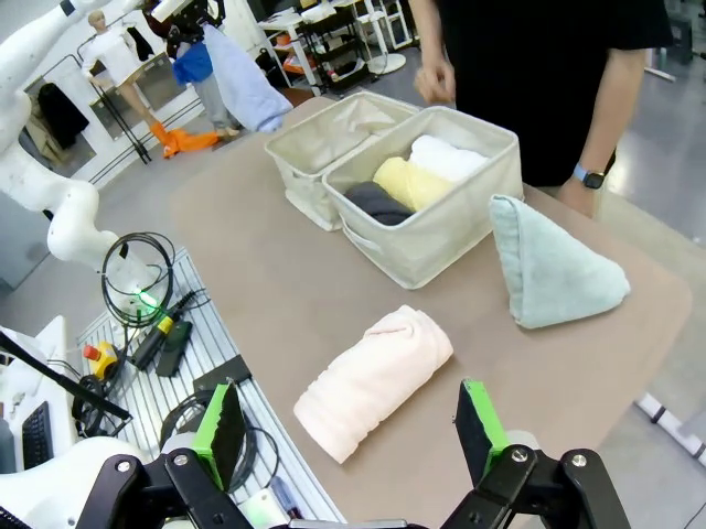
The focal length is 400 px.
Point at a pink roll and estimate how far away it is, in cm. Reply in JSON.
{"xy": [375, 378], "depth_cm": 47.2}
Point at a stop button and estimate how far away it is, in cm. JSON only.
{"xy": [102, 359], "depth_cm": 88.7}
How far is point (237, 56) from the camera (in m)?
0.614
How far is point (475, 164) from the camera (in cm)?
65.3
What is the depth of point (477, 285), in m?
0.599
